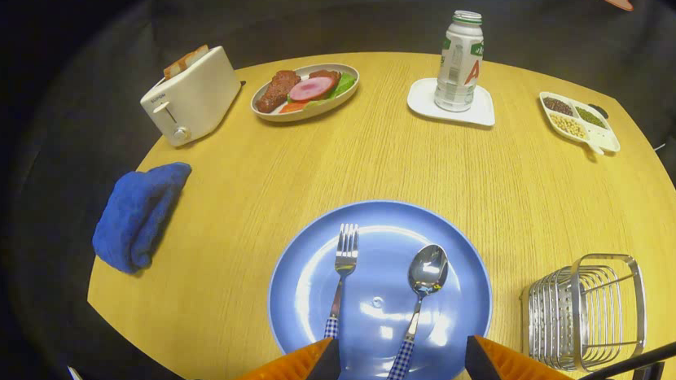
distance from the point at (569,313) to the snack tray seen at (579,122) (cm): 40
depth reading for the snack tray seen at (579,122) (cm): 32
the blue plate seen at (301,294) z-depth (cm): 24
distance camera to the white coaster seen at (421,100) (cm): 41
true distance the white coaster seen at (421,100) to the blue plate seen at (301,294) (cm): 38
